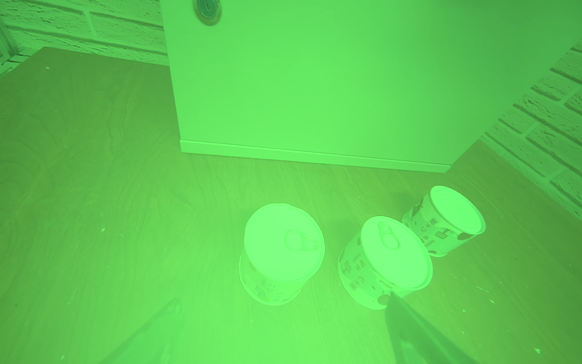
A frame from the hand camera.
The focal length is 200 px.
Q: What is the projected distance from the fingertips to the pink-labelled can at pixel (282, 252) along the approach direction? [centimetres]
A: 8 centimetres
